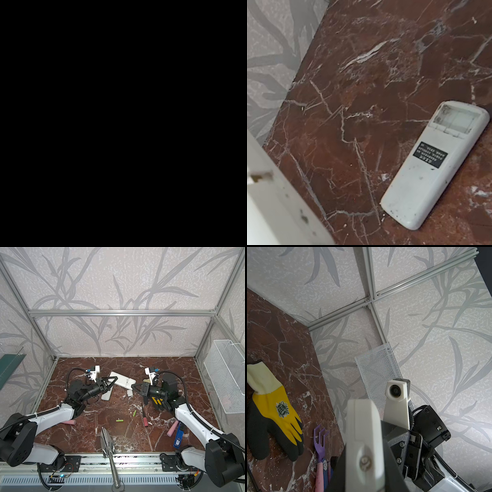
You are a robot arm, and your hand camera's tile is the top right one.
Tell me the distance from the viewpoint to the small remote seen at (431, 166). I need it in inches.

Around 14.6 in.

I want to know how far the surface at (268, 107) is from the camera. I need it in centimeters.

Around 78.9 cm.

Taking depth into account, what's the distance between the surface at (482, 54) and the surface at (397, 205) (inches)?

Around 7.3 in.

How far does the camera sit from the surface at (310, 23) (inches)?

Around 33.2 in.

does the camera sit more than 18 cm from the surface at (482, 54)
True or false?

True.

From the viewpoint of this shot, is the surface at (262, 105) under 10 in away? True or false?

False.

